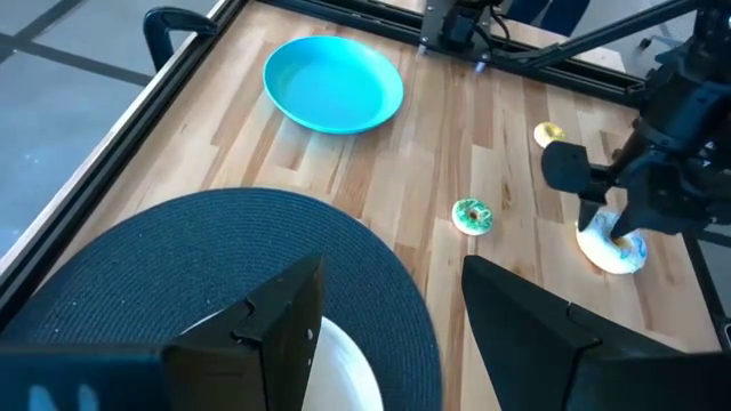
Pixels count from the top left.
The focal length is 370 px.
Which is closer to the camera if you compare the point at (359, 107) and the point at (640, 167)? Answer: point at (640, 167)
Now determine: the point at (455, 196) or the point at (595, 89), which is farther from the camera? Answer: point at (595, 89)
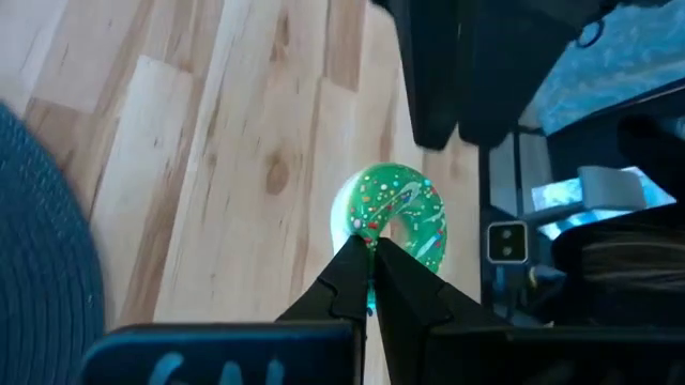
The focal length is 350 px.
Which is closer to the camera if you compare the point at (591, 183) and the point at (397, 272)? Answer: point at (397, 272)
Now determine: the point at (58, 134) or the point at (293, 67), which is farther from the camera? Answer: point at (293, 67)
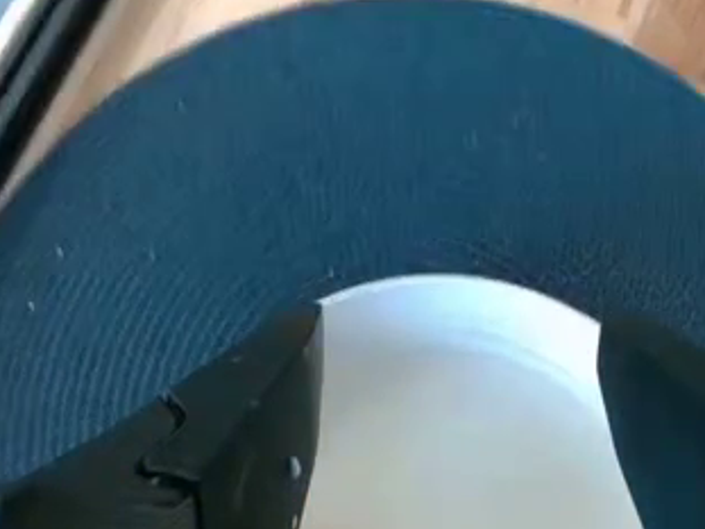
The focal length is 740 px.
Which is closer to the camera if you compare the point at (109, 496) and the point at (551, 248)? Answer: point at (109, 496)
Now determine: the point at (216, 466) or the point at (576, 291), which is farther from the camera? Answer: point at (576, 291)
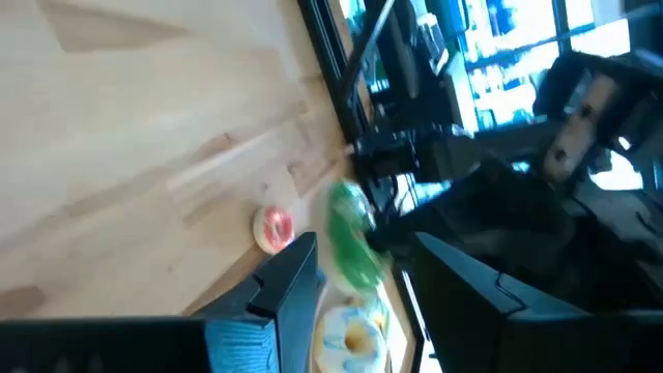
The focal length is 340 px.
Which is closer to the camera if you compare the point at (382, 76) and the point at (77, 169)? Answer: point at (77, 169)
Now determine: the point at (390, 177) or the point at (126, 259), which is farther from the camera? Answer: point at (390, 177)
